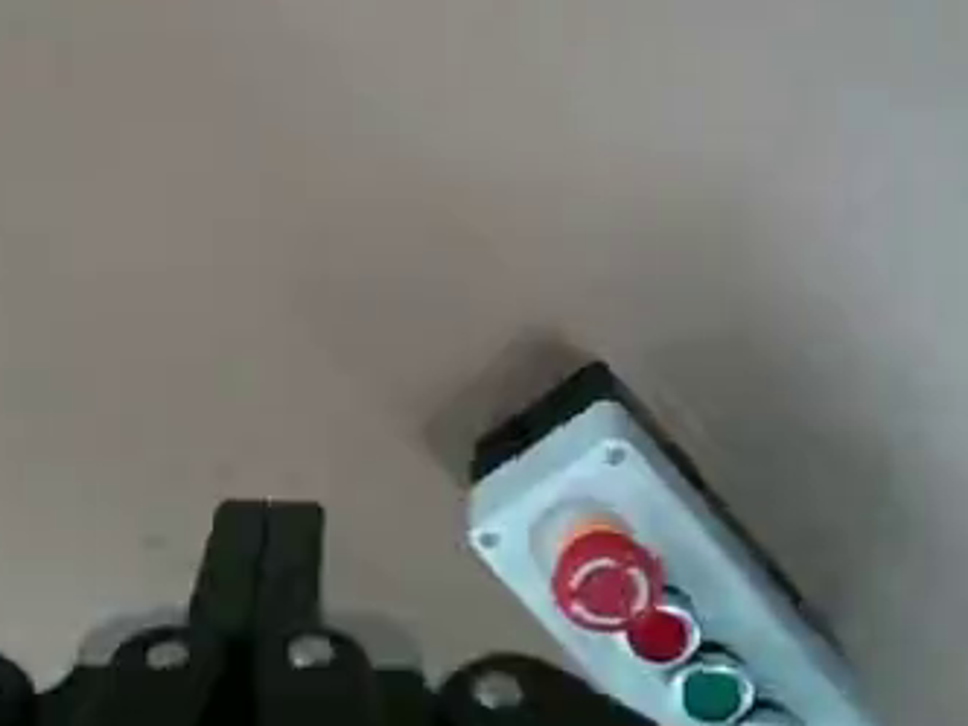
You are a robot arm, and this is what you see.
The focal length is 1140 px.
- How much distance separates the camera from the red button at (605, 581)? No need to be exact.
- Estimated at 39 cm.
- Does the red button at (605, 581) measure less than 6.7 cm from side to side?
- Yes
